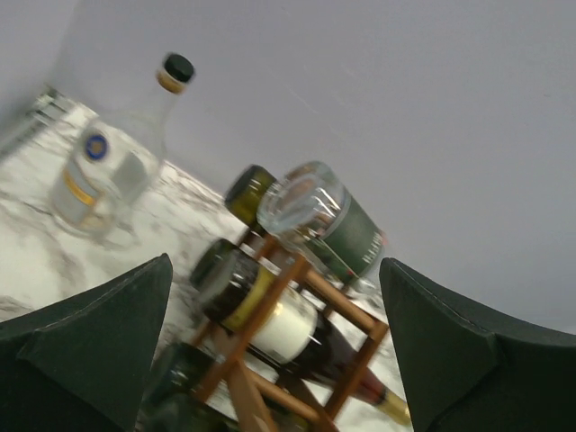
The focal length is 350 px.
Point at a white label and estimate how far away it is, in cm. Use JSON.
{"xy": [283, 337], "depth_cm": 34.7}
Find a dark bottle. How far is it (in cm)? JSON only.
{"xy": [248, 188], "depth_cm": 45.2}
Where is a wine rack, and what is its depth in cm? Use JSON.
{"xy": [247, 386], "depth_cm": 25.9}
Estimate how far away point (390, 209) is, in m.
0.678
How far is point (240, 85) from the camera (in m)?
0.537
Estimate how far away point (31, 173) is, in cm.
44.2
